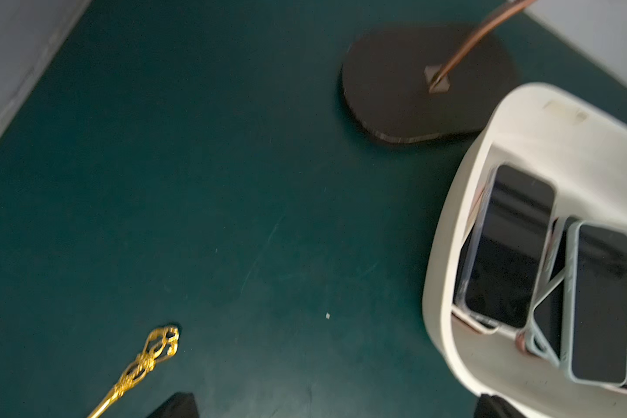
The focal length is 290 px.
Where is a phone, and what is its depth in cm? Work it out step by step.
Location: (599, 246)
Opposite edges: (593, 383), (602, 224)
Size in pixels = sqrt((602 - 593)^2 + (383 - 224)^2) = 159 px
Physical size: about 15.9 cm
Depth = focal length * physical size / size in pixels = 290 * 15.9 / 159 = 29.0 cm
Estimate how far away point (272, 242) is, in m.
0.28
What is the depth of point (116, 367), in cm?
24.8
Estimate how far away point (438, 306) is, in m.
0.24
